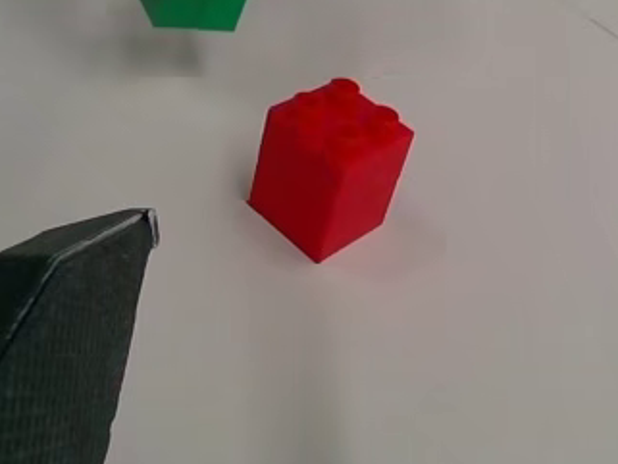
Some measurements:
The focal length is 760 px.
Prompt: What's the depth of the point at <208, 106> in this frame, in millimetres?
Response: 267 mm.

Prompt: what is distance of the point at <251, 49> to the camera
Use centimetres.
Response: Its depth is about 29.8 cm.

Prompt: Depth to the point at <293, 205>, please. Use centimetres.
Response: It's roughly 22.4 cm from the lens.

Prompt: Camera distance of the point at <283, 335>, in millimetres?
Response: 205 mm.

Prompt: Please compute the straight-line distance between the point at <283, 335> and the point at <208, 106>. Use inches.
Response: That's roughly 3.9 in.

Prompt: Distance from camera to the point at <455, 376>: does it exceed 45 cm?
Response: no

